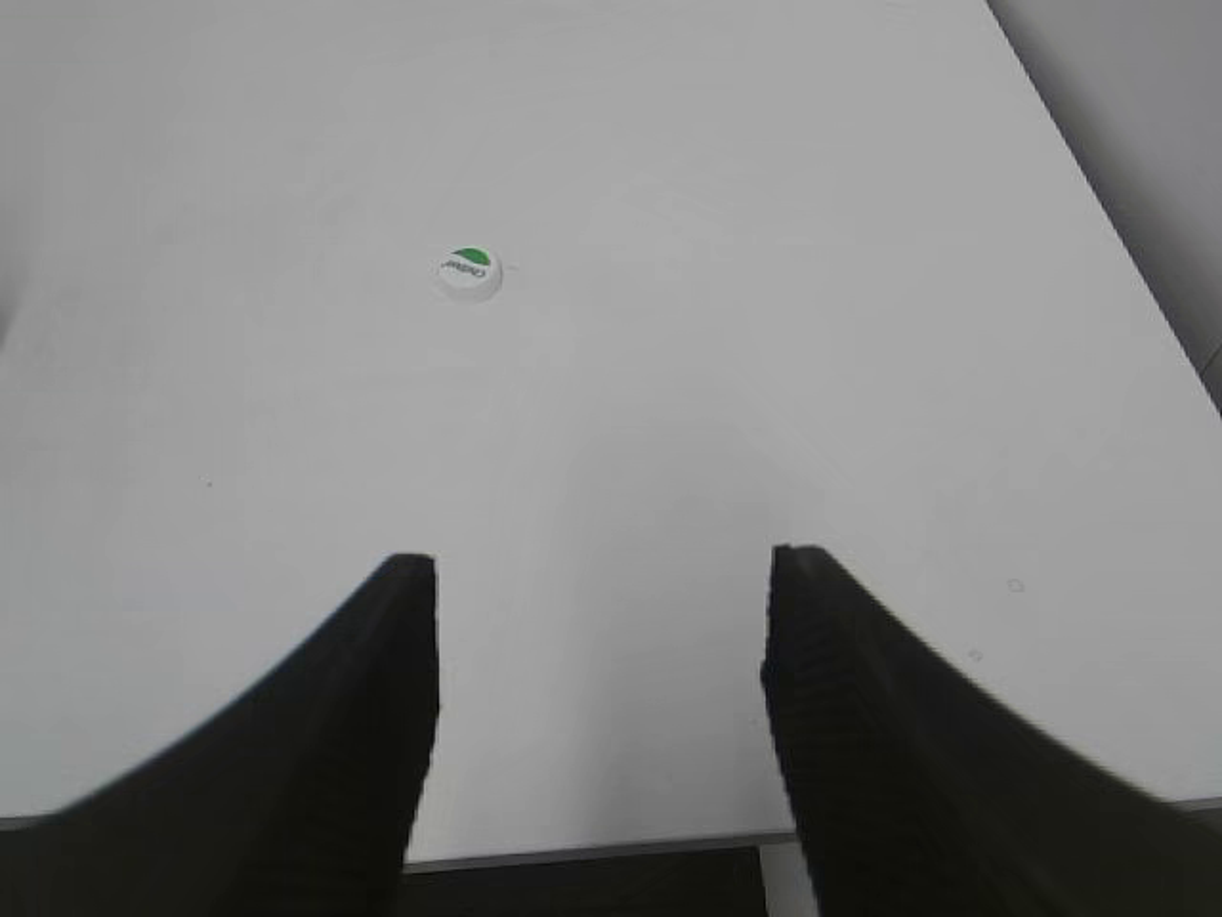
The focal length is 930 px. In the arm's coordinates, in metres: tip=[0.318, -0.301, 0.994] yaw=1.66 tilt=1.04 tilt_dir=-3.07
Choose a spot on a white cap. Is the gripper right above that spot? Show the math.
White cap: at (468, 272)
Spot straight below the gripper: (579, 905)
Error right in the picture: about -0.056 m
Error up in the picture: about 0.289 m
Picture right, in the arm's axes = (cos(yaw), sin(yaw)) = (cos(1.66), sin(1.66)) = (-0.089, 0.996)
Picture up, in the arm's axes = (-sin(yaw), cos(yaw)) = (-0.996, -0.089)
Move = error right * picture right + error up * picture up = -0.056 * (-0.089, 0.996) + 0.289 * (-0.996, -0.089) = (-0.283, -0.081) m
Target = tip + move = (0.318, -0.301) + (-0.283, -0.081) = (0.035, -0.382) m
Length of the move = sqrt((-0.283)^2 + (-0.081)^2) = 0.294 m
Lined up (within 0.02 m)? 0.294 >= 0.02, so no
